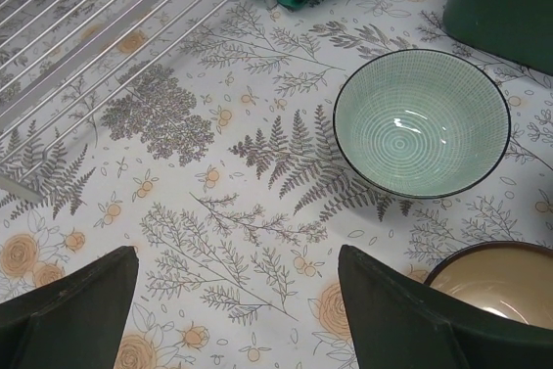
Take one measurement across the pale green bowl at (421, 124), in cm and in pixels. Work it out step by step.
Actual span ≈ 11.1 cm
Edge pixels: (333, 123), (509, 123)
Span in the image = 509 - 333 = 176 px
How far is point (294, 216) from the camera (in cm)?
31.1
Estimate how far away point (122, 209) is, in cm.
34.1
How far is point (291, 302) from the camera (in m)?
0.291
